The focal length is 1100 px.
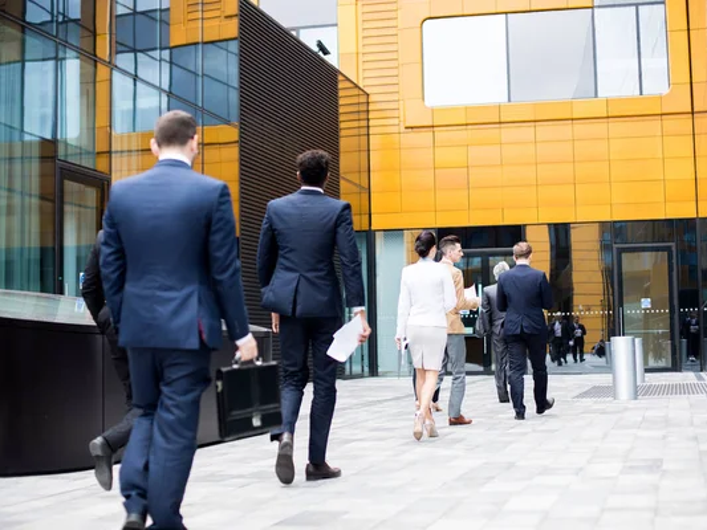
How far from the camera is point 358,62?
78.9ft

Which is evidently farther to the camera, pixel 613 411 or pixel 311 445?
pixel 613 411

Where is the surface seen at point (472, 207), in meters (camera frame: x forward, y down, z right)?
(23.51, -1.24, 2.56)

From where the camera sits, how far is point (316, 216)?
6465 mm

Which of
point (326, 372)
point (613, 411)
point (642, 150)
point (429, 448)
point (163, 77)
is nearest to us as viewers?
point (326, 372)

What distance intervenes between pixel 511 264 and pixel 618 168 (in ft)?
10.0

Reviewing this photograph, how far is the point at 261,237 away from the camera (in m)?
6.57

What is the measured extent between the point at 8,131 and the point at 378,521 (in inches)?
326

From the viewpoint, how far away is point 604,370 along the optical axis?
22.7 meters

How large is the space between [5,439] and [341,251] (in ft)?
8.08

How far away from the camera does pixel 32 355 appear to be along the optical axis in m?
7.02

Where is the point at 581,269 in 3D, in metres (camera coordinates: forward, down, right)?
(22.62, 0.10, 4.71)

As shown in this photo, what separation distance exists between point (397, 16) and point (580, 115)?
4529 mm

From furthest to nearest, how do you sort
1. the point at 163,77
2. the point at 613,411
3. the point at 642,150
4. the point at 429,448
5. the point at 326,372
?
the point at 642,150
the point at 163,77
the point at 613,411
the point at 429,448
the point at 326,372

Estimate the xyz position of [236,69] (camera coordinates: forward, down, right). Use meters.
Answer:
(17.68, -3.15, -1.88)

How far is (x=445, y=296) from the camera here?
8.98 meters

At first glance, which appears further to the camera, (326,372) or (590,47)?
(590,47)

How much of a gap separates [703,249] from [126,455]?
16025 millimetres

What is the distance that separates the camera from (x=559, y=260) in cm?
2279

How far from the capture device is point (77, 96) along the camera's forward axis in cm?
1337

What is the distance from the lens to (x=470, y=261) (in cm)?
2312

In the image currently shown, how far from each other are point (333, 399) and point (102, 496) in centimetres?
142

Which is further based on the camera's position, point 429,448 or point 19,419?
point 429,448
